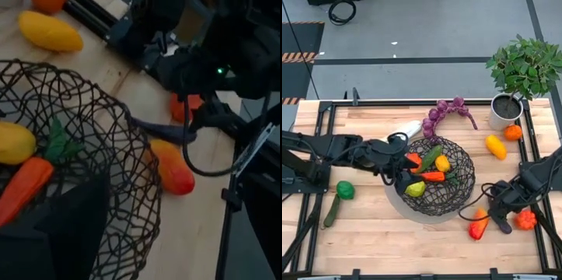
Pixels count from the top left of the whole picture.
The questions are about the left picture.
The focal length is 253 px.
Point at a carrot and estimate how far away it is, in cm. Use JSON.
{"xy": [16, 194], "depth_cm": 30.9}
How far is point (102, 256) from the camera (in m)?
0.358
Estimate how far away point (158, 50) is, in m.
0.619
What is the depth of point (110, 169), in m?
0.421
